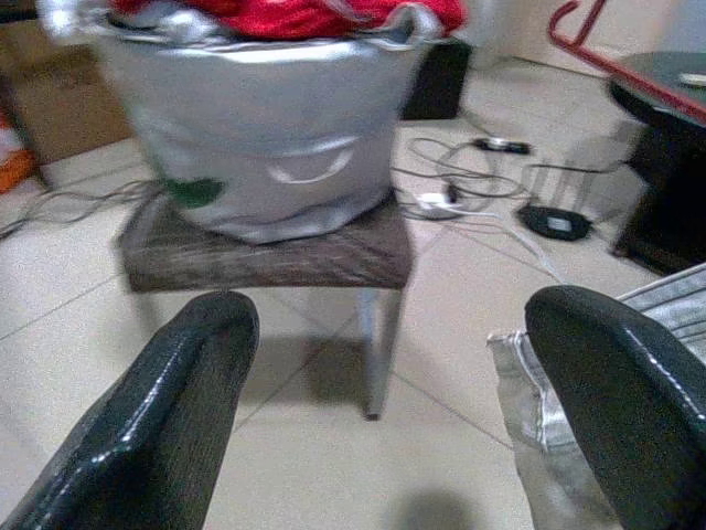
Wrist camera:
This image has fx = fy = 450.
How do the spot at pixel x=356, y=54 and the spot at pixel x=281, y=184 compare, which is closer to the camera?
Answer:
spot at pixel x=356, y=54
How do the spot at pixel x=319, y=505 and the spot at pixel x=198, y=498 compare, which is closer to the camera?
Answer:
spot at pixel x=198, y=498
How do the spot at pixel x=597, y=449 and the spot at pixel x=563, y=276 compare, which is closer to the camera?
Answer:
spot at pixel x=597, y=449
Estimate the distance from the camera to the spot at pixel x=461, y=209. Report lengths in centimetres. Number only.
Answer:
142.4
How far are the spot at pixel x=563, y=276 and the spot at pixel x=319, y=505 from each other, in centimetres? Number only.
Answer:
88.4
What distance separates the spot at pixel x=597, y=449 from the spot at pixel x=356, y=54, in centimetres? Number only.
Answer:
46.6
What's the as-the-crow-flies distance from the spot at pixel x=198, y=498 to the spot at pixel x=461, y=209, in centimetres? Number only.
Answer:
141.6
